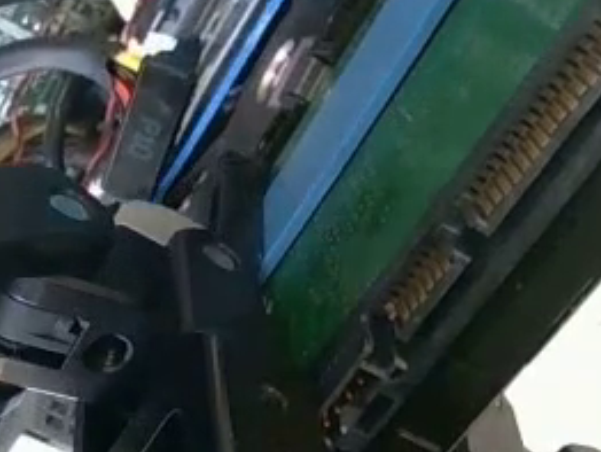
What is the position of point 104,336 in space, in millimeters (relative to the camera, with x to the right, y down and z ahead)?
(-23, 13, 106)

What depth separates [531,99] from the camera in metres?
0.098

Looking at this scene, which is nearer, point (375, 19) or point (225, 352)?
point (225, 352)

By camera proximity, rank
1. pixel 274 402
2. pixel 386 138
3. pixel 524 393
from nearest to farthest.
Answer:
pixel 274 402 < pixel 386 138 < pixel 524 393

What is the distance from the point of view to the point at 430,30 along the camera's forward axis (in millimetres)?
121

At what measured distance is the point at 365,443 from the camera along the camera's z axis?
0.111 metres

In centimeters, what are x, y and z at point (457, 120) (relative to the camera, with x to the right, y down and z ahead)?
(1.8, -1.2, 10.7)

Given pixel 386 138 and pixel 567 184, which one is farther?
pixel 386 138

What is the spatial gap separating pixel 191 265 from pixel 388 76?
3.7cm

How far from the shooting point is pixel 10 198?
0.339ft

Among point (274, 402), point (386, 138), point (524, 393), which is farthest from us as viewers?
point (524, 393)

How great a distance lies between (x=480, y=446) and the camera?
11.5 cm

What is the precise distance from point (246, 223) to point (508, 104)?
4.8 cm

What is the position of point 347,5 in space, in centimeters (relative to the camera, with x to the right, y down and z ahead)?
(0.8, -3.7, 15.8)

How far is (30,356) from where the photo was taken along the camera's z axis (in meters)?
0.103

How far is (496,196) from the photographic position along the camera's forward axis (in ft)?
0.329

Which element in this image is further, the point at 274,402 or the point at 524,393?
the point at 524,393

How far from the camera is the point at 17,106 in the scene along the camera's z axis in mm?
330

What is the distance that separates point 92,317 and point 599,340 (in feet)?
1.171

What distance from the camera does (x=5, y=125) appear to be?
0.948 ft

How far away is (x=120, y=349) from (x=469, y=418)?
42 mm

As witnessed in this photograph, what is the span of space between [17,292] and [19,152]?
20.1cm

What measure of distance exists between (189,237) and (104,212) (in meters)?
0.012
